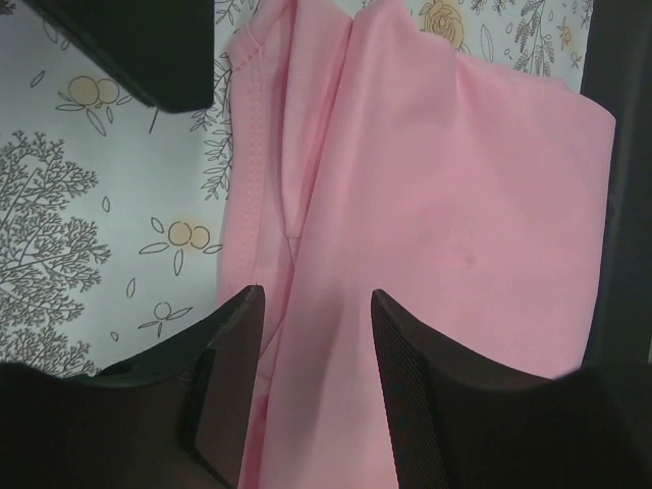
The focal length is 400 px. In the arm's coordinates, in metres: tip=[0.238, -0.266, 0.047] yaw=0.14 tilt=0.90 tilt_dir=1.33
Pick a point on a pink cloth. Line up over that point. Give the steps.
Pink cloth: at (422, 172)
Where the gripper would land: (295, 288)
Gap right in the picture ≈ 0.062 m
Gap up in the picture ≈ 0.051 m
Picture right, in the arm's axes = (cos(yaw), sin(yaw)) = (cos(0.14), sin(0.14)) = (0.990, 0.140)
Picture up, in the arm's axes = (-sin(yaw), cos(yaw)) = (-0.140, 0.990)
Move = gap right × picture right + gap up × picture up = 0.062 × (0.990, 0.140) + 0.051 × (-0.140, 0.990) = (0.054, 0.059) m
Goal = tip + move = (0.238, -0.266) + (0.054, 0.059) = (0.292, -0.207) m
Length of the move = √(0.054² + 0.059²) = 0.080 m
Lined up before moving (within 0.02 m)? 0.080 ≥ 0.02, so no
